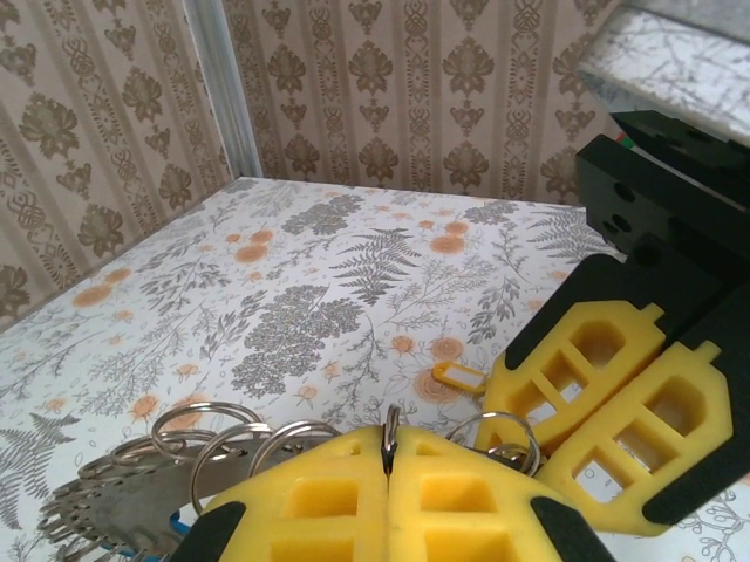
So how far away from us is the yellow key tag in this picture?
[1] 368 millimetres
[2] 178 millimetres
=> 1
